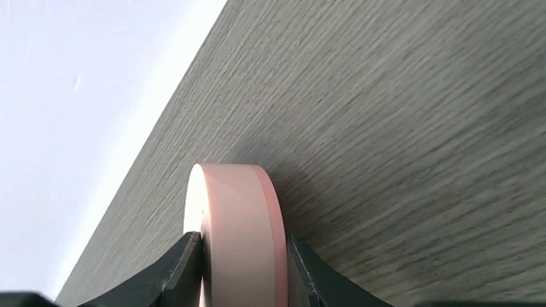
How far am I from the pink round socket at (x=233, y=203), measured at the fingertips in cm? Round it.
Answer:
2
